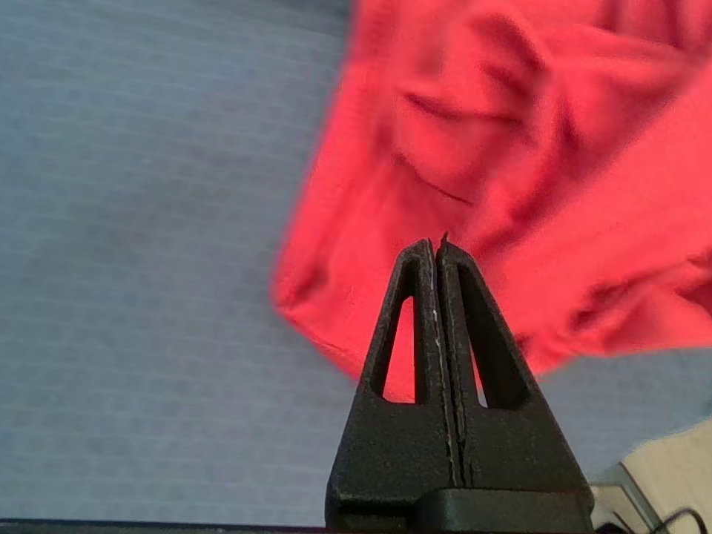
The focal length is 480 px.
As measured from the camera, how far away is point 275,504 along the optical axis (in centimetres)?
17.9

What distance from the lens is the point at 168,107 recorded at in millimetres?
192

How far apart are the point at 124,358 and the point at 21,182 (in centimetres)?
7.2

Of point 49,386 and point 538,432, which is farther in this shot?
point 49,386

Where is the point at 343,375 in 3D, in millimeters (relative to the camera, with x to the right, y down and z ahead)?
(-6, 43, 191)

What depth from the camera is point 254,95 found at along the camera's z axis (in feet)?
0.656

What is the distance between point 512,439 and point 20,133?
0.193m

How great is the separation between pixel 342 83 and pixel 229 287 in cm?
9.7

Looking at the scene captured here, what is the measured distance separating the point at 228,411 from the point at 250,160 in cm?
9.7

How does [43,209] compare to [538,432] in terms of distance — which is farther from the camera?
[43,209]

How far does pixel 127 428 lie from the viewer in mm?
172

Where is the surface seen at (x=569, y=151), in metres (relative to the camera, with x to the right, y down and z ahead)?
(0.090, -0.049, 0.201)

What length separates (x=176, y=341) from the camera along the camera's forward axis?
180 mm

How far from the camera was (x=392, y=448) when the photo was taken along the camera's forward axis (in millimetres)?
74

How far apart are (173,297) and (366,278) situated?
73mm

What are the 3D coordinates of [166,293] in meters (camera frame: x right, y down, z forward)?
(-0.070, 0.010, 0.182)

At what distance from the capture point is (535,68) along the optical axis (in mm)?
200

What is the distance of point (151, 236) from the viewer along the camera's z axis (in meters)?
0.184

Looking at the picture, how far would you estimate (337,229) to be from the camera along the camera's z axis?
199 mm

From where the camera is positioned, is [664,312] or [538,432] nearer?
[538,432]

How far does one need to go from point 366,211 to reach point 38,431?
139 millimetres
